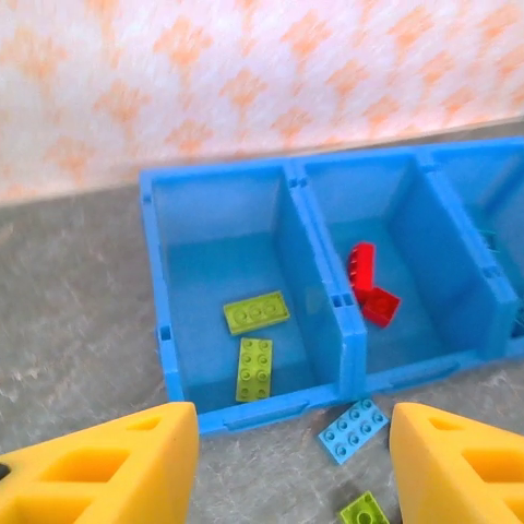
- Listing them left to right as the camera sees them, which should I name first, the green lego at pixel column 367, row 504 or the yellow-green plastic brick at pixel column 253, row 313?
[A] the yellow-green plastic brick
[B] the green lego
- [A]
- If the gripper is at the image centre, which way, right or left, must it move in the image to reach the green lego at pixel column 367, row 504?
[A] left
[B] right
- [B]
